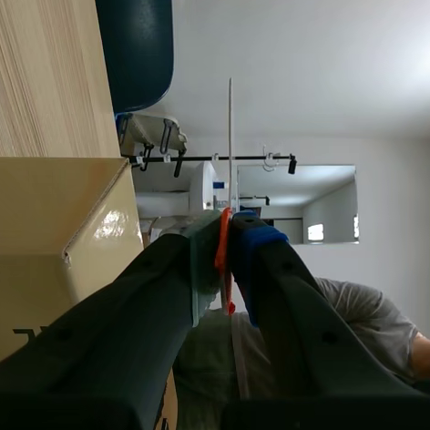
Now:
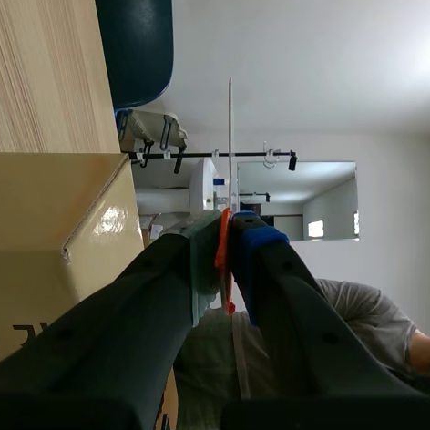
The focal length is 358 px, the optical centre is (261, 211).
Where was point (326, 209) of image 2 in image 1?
[326, 213]
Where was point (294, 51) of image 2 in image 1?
[294, 55]
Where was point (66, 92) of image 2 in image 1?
[66, 97]
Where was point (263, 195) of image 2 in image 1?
[263, 198]
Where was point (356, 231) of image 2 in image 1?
[356, 235]
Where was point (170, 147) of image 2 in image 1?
[170, 150]
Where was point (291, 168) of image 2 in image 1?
[291, 172]
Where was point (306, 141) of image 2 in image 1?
[306, 144]
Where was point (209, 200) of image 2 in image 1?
[208, 204]
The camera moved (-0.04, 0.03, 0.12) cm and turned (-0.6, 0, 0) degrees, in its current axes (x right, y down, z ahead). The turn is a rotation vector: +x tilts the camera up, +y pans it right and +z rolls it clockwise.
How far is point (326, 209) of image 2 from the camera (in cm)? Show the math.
Same point in image 1: (326, 213)
Lens distortion: small
Without the rotation = (326, 213) rotated by (0.6, 0, 0) degrees = (326, 209)
Shift in x = 326 - 326 = 0 px, too small to triangulate
Estimated depth: about 309.2 cm
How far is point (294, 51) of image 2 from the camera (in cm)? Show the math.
Same point in image 1: (294, 55)
Lens distortion: small
Without the rotation = (294, 55) rotated by (0.6, 0, 0) degrees = (294, 51)
Shift in x = 294 - 294 = 0 px, too small to triangulate
Estimated depth: about 159.6 cm
